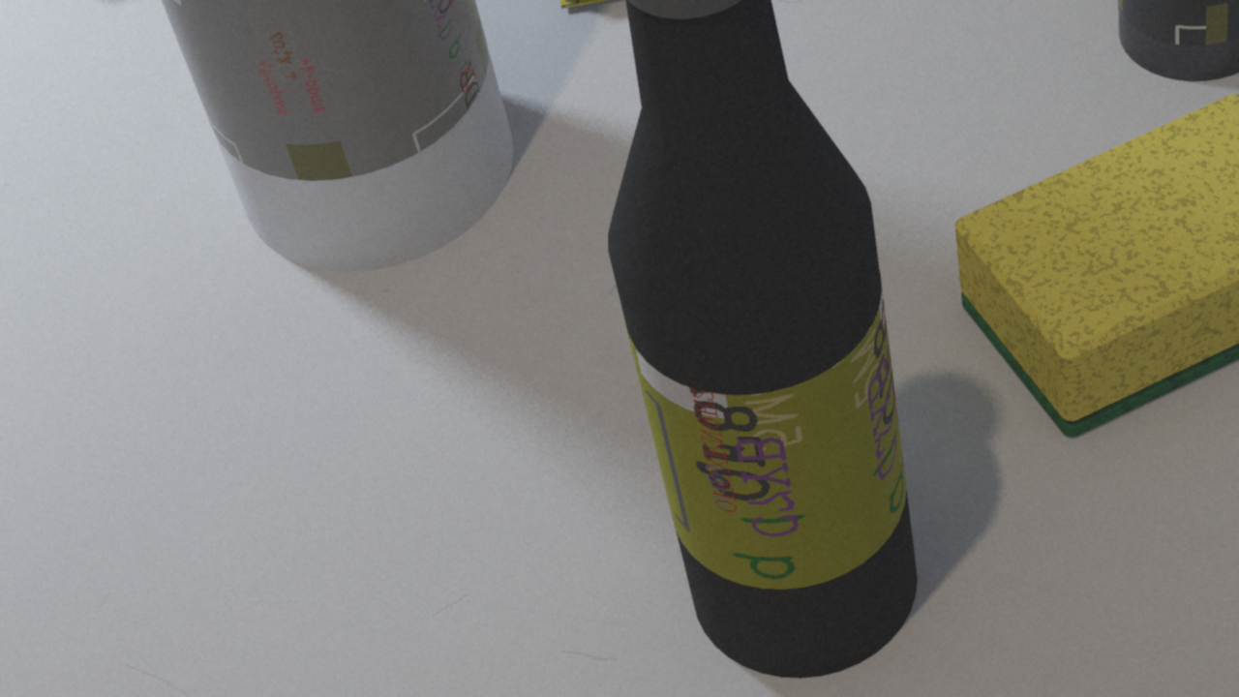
Q1. Between the spot at x=626, y=297 and the sponge near x=1114, y=270, which is nearer the lens?
A1. spot at x=626, y=297

Q2. the depth at the spot at x=74, y=566, in millimetres? No need to be exact. Number only.
A2. 704

Q3. Is the spot at x=919, y=347 more remote from the camera than the spot at x=811, y=464?
A3. yes

